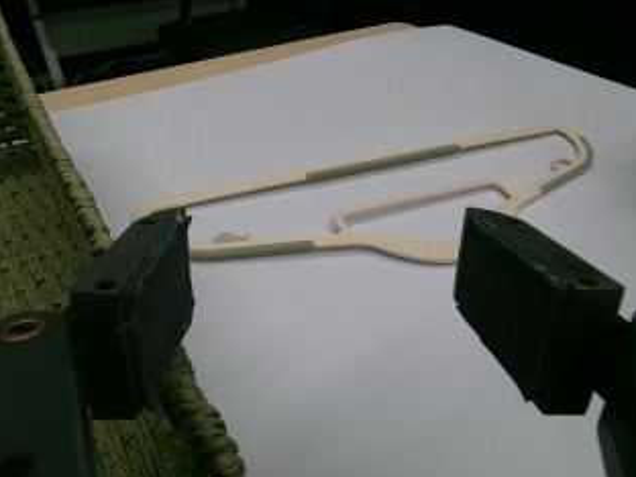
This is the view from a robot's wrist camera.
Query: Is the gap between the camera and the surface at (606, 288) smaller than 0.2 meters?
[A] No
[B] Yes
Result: B
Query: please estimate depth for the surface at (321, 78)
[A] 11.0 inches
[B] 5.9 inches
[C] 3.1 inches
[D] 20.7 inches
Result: D
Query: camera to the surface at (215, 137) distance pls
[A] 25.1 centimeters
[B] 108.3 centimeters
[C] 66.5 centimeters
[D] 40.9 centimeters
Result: D
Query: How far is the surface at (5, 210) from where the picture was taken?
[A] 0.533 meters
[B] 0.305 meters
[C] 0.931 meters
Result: B
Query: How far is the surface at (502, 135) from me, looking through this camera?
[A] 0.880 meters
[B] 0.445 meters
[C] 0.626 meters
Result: B
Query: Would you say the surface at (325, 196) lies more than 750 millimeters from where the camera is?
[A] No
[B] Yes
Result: A
